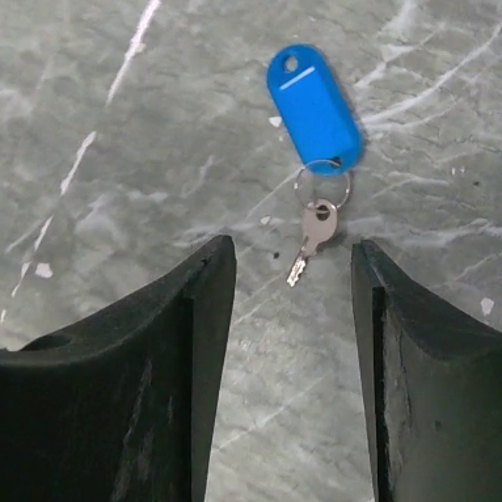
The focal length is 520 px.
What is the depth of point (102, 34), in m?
0.209
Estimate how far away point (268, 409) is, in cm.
18.2
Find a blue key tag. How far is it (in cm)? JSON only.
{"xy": [316, 113], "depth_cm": 17.4}
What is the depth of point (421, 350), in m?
0.063
